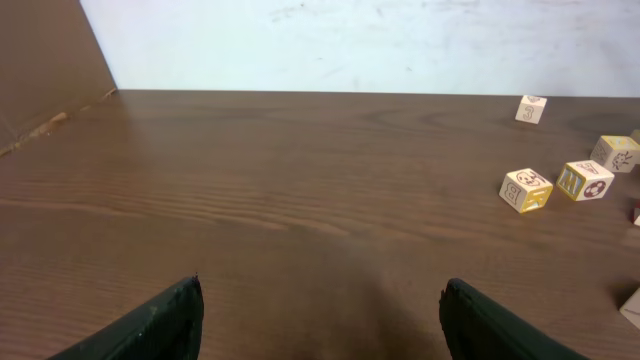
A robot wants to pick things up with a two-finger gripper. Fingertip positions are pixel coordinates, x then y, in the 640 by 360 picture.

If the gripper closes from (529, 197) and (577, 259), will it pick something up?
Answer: No

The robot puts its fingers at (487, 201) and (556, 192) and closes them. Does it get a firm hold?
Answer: Yes

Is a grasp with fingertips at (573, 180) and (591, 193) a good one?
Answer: No

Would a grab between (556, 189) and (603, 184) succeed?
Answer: Yes

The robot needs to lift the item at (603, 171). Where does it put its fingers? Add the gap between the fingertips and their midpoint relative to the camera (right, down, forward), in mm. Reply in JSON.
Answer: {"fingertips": [[554, 168], [606, 209]], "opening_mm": 71, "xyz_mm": [269, 7, 337]}

